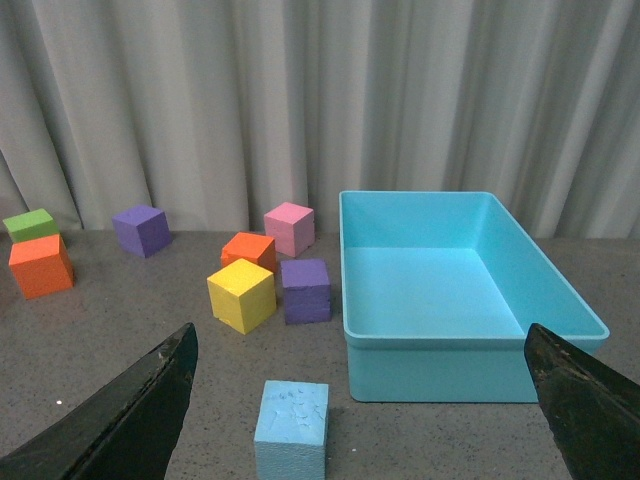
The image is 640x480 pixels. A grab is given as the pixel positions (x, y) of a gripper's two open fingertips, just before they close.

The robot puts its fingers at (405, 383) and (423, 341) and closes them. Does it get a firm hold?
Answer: Yes

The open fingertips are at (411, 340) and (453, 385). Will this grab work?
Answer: Yes

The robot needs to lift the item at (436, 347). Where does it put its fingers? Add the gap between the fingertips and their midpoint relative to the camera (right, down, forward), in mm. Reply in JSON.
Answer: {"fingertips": [[323, 294], [363, 309]], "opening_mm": 50, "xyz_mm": [24, 61, 429]}

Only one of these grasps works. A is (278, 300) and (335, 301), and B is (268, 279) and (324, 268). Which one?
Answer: A

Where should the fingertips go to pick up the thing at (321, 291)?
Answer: [[277, 285], [333, 287]]

